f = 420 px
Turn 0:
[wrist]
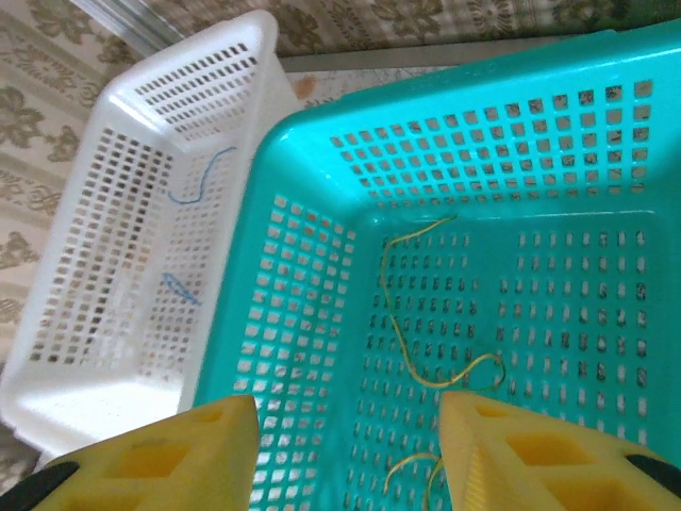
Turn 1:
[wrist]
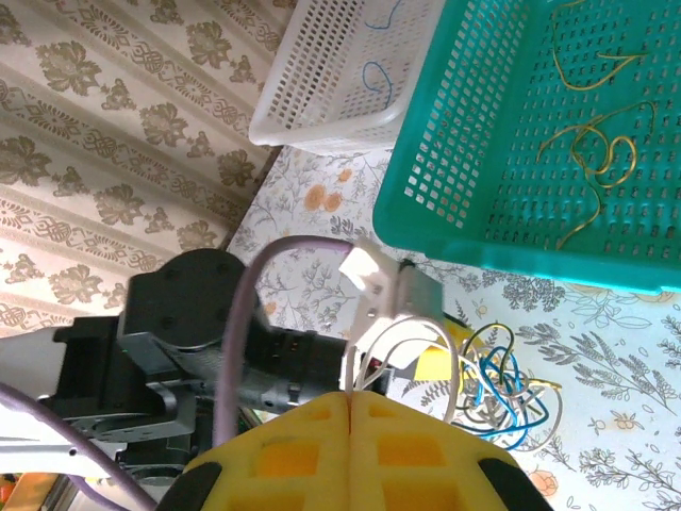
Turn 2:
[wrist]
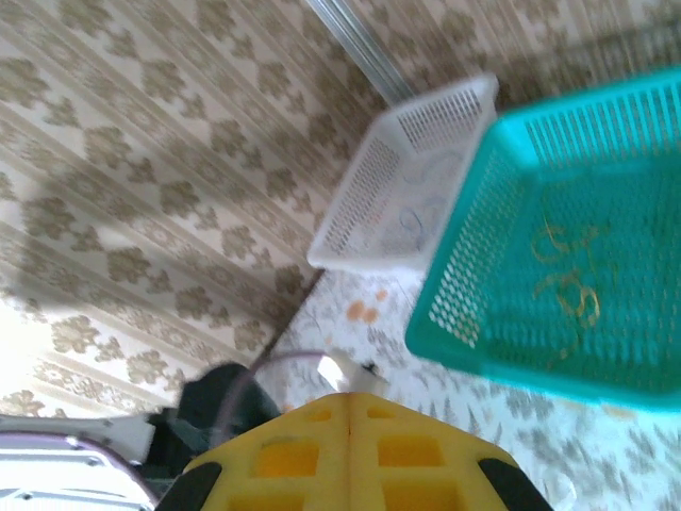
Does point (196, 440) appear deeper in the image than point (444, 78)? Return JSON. {"value": false}
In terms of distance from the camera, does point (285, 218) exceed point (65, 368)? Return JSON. {"value": true}
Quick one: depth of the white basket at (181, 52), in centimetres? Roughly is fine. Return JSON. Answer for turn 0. {"value_cm": 38}
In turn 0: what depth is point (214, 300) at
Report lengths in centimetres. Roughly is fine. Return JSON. {"value_cm": 25}
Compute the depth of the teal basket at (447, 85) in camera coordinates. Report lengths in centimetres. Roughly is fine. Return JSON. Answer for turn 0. {"value_cm": 21}
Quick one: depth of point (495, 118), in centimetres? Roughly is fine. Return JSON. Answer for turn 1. {"value_cm": 41}
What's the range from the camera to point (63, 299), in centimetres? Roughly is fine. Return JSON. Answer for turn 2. {"value_cm": 66}
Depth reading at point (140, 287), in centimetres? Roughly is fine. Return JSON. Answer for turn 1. {"value_cm": 20}
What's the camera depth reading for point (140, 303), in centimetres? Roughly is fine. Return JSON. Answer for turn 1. {"value_cm": 20}
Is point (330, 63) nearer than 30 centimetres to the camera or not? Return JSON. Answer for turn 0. {"value": false}
